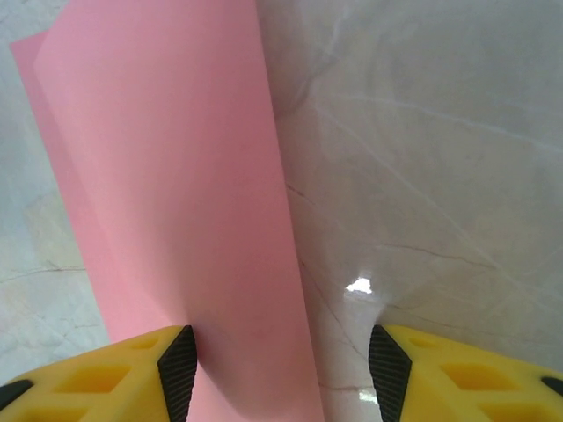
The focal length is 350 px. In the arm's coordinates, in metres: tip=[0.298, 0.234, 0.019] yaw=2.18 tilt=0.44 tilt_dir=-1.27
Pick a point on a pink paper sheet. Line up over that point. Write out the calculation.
Pink paper sheet: at (147, 90)
Going straight down, the gripper lands at: (295, 323)
Offset right in the picture ≈ -0.043 m
Offset up in the picture ≈ 0.066 m
Picture right, in the arm's axes = (cos(yaw), sin(yaw)) = (cos(2.18), sin(2.18)) = (-0.572, 0.820)
Picture up, in the arm's axes = (-sin(yaw), cos(yaw)) = (-0.820, -0.572)
Move = offset right × picture right + offset up × picture up = -0.043 × (-0.572, 0.820) + 0.066 × (-0.820, -0.572) = (-0.030, -0.073) m
New position = tip + move = (0.298, 0.234) + (-0.030, -0.073) = (0.268, 0.161) m
Distance to move = √((-0.030)² + (-0.073)²) = 0.079 m
Lined up before the move (within 0.02 m)? 0.079 ≥ 0.02, so no
